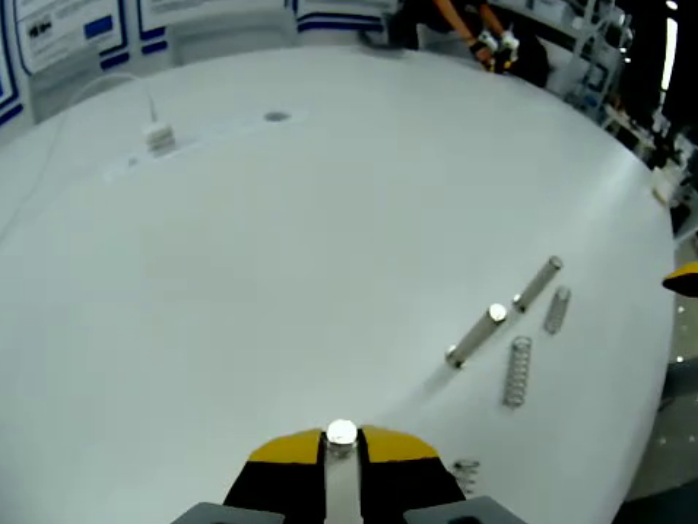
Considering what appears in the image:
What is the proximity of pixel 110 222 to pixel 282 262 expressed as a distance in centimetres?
19.1

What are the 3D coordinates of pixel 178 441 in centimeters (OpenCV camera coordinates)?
(-9.7, 10.2, 13.6)

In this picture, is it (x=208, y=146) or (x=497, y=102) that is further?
(x=497, y=102)

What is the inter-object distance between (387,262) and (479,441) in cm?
15.1

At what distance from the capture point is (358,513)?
4.95 inches

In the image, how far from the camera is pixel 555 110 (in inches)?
35.50

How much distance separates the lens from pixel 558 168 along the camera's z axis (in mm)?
464

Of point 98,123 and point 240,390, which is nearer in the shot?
point 240,390

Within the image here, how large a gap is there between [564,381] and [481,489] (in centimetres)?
11.4

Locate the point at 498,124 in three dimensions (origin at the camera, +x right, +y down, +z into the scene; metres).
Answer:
(0.311, -0.288, 0.545)

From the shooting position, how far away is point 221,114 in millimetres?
410

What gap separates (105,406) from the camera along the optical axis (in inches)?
5.39

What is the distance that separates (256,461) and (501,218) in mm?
328

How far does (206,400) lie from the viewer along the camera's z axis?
156mm

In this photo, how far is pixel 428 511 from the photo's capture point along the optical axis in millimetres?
51

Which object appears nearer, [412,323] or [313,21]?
[412,323]

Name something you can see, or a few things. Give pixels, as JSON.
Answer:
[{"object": "small metal pin", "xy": [340, 437]}]

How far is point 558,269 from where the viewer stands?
19.0cm
